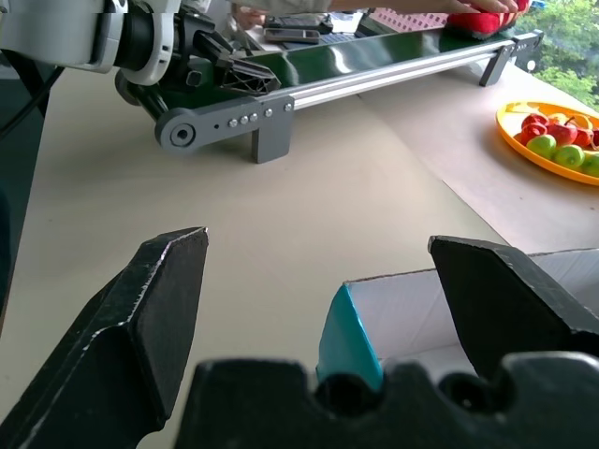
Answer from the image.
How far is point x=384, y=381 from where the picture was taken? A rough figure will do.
2 inches
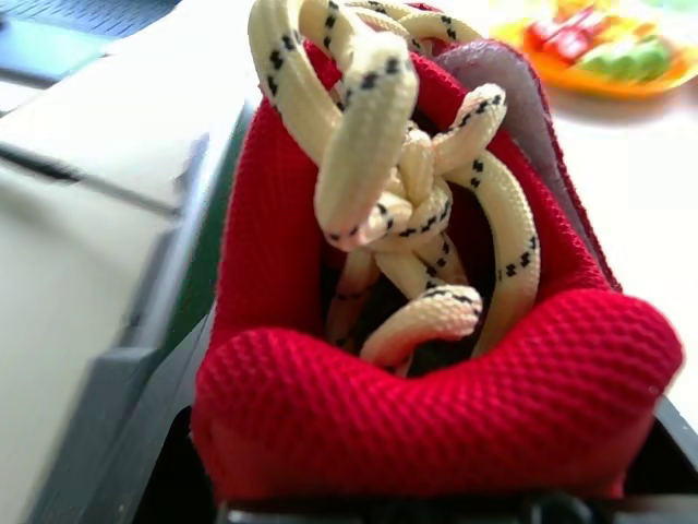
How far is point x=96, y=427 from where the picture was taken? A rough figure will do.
4 inches
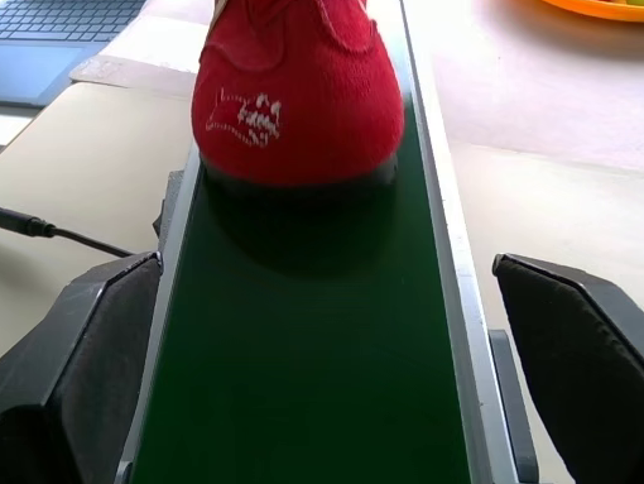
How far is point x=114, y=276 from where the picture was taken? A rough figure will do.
3 inches
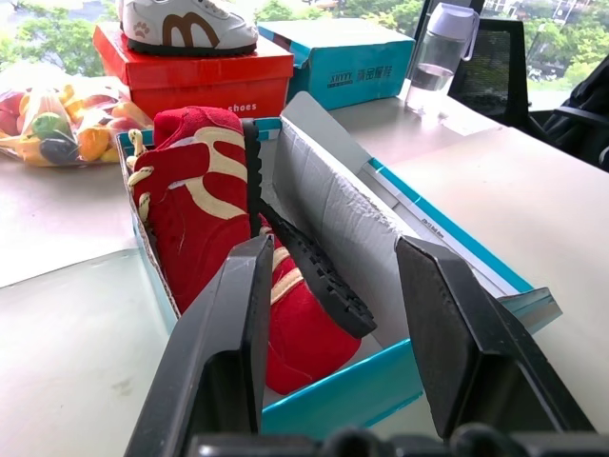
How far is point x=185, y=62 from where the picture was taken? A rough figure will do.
14 inches
